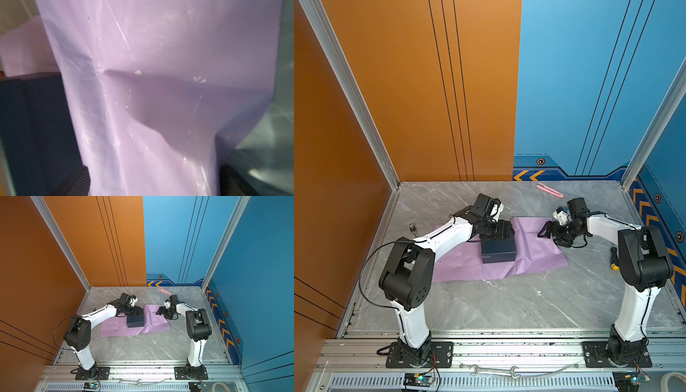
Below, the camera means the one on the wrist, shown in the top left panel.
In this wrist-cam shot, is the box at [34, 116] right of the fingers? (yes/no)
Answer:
No.
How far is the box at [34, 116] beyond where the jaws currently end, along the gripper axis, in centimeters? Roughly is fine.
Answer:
Approximately 7 cm.
